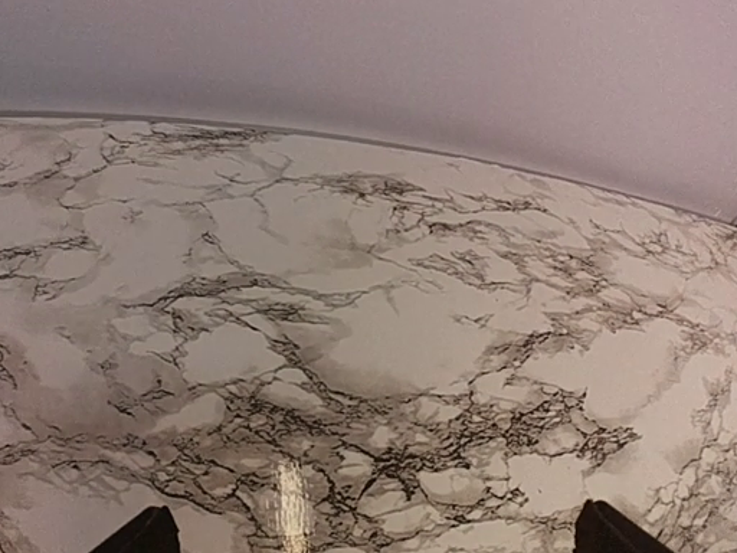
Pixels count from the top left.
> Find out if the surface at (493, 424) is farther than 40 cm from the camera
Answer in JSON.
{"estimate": false}
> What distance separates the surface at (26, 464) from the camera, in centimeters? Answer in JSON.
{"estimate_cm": 19}
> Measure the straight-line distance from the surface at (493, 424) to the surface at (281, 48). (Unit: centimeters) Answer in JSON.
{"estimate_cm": 37}
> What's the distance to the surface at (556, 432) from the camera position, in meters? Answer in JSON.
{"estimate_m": 0.29}
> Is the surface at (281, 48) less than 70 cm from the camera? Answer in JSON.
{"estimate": true}
